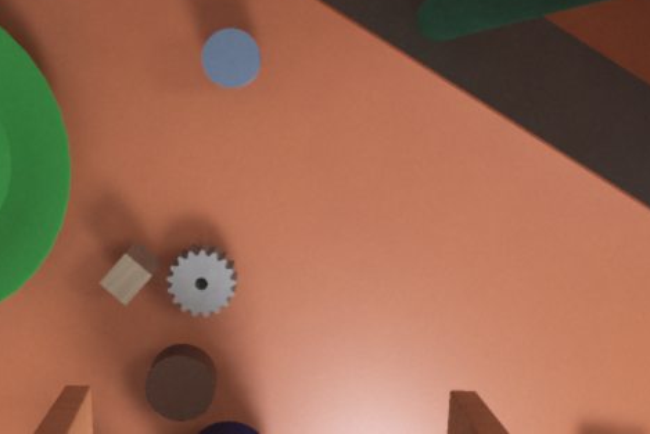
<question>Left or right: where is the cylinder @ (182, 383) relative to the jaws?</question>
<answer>Left</answer>
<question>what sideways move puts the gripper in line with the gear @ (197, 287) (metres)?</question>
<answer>0.037 metres to the left</answer>
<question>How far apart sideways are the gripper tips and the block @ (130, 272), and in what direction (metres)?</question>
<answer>0.077 metres to the left</answer>
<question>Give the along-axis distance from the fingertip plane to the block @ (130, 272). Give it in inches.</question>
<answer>Approx. 10.0 inches</answer>
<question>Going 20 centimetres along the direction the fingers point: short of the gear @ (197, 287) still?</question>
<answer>Yep</answer>
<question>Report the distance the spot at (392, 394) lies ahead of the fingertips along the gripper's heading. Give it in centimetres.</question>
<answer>Approx. 28.0 centimetres</answer>
